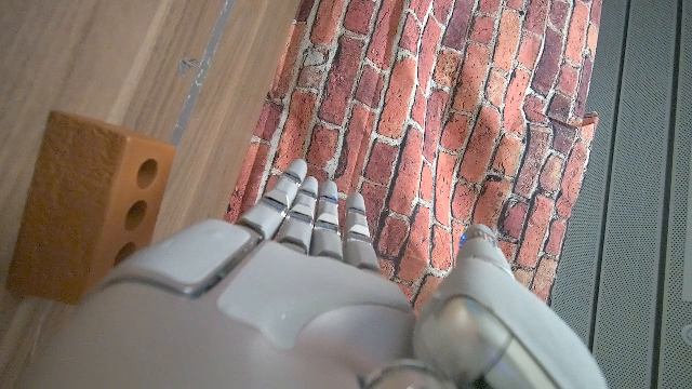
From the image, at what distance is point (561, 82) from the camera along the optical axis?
66.2cm

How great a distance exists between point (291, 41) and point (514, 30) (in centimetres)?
59.3

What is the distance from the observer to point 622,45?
122.9cm

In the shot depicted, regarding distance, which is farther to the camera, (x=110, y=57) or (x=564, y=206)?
(x=564, y=206)

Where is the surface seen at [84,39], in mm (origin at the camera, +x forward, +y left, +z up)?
(136, 150, 85)

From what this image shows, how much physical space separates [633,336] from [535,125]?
1.000 m

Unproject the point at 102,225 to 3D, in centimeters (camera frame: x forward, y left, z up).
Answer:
(13.8, 14.3, -1.2)

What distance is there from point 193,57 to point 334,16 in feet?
1.417

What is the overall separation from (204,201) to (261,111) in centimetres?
23.5

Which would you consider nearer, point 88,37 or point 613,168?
point 88,37

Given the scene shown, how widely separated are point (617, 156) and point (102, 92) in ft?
5.841

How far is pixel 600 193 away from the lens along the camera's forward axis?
1177 mm

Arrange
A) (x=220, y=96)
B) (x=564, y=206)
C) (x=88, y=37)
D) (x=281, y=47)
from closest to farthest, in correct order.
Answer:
1. (x=88, y=37)
2. (x=220, y=96)
3. (x=281, y=47)
4. (x=564, y=206)

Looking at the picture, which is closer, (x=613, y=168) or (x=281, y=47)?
(x=281, y=47)

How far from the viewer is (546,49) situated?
662 mm

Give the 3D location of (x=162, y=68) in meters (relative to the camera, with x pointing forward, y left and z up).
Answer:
(0.200, 0.156, 0.104)

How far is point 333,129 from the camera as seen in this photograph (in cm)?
53.8

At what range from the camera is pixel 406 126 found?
21.71 inches

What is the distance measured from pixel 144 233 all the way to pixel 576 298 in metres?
1.649

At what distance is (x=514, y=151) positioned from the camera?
602mm

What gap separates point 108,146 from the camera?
136 millimetres

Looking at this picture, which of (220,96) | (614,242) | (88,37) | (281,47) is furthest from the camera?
(614,242)

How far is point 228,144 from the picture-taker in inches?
15.60
